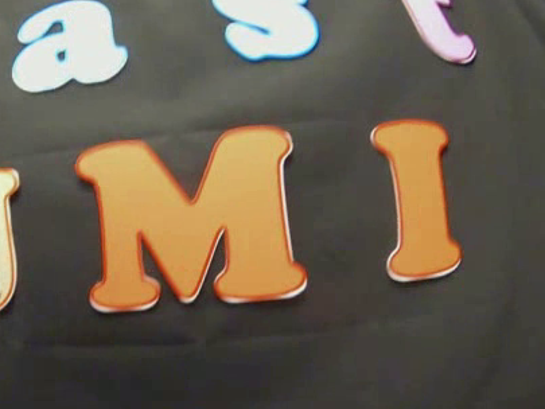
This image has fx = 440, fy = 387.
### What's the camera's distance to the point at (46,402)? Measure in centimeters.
64.7 cm

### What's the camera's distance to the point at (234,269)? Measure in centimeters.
72.1 cm

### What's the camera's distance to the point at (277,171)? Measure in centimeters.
75.2 cm

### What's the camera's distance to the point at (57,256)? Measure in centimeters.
69.1 cm

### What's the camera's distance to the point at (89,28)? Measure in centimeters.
77.7 cm

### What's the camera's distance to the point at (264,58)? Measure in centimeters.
79.2 cm

